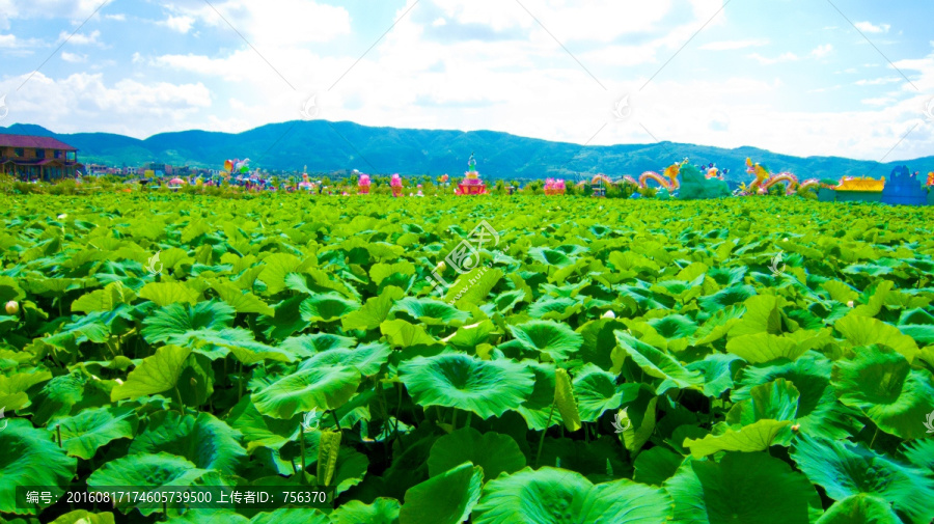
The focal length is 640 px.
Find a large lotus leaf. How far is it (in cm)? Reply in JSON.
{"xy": [467, 383], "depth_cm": 237.3}
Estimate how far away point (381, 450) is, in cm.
273.1
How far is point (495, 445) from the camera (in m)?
2.148
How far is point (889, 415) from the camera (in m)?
2.111
